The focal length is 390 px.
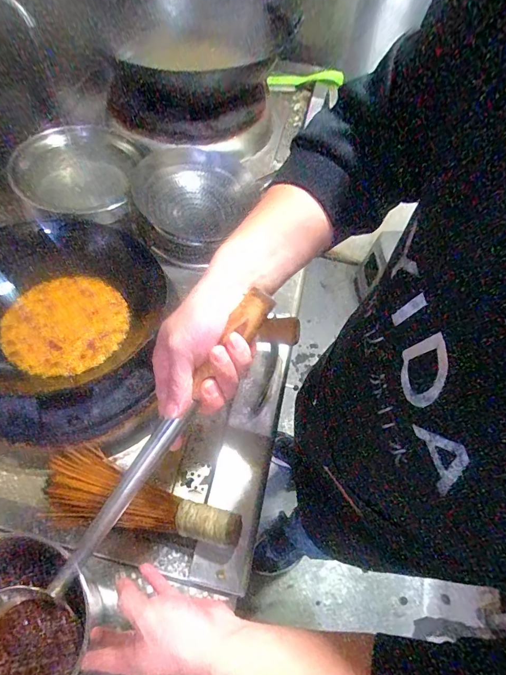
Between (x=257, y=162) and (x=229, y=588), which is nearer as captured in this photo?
(x=229, y=588)

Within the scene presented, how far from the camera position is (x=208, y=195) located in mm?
896

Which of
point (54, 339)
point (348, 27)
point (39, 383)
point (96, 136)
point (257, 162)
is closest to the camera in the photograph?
point (39, 383)

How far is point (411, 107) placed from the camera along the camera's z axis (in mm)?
360

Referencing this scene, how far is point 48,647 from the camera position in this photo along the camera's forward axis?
36.8 cm

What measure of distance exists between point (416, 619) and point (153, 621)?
45.55 inches

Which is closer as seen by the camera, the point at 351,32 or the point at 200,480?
the point at 200,480

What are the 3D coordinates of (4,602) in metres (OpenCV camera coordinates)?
(-0.284, 0.302, 0.383)

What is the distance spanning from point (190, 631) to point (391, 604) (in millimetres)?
1092

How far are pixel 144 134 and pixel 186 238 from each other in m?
0.29

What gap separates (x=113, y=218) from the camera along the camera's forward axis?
814mm

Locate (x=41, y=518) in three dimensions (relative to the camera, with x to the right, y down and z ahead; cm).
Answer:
(-29.0, 24.8, 48.0)

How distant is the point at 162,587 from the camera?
0.38 meters

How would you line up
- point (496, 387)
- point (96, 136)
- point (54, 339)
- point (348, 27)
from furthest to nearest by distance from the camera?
point (348, 27) > point (96, 136) > point (54, 339) > point (496, 387)

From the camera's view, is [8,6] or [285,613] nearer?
[8,6]

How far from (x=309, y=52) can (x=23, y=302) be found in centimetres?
104.9

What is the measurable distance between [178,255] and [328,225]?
1.695 feet

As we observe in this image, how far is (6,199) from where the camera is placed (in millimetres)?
823

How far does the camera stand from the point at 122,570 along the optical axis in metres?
0.47

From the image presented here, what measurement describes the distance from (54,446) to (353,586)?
103.9 centimetres

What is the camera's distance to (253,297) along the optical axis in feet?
1.09

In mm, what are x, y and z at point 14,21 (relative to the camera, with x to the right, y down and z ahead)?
(-414, -535, 716)

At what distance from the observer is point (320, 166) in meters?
0.38
